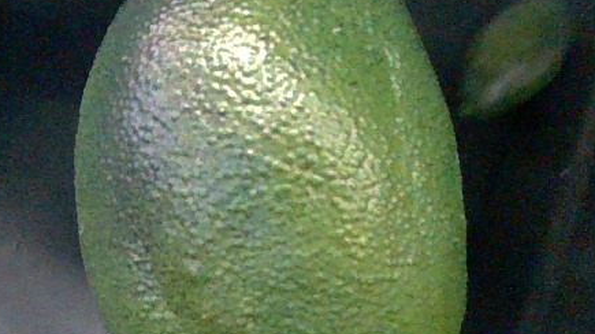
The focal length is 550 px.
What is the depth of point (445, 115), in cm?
6.8
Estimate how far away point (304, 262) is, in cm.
6.0
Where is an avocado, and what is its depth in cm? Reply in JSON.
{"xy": [274, 215], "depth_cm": 6.0}
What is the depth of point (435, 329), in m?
0.066
